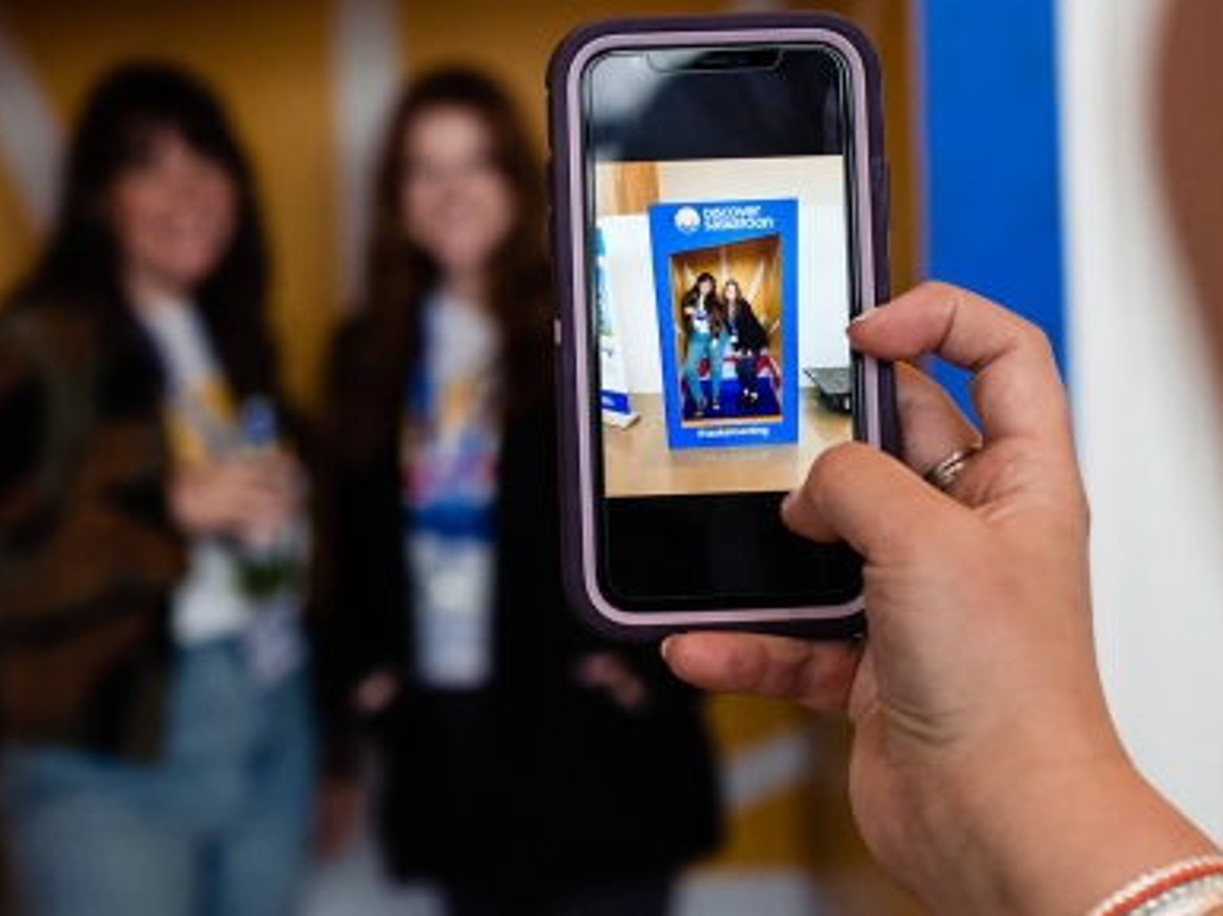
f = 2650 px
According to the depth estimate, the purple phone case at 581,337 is 26 inches from the camera.
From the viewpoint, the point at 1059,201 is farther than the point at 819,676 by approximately 13 inches.
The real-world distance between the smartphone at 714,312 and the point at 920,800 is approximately 6 inches.
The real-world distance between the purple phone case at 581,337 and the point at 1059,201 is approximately 14 inches.
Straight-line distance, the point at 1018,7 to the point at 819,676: 15 inches.
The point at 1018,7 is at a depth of 38 inches.
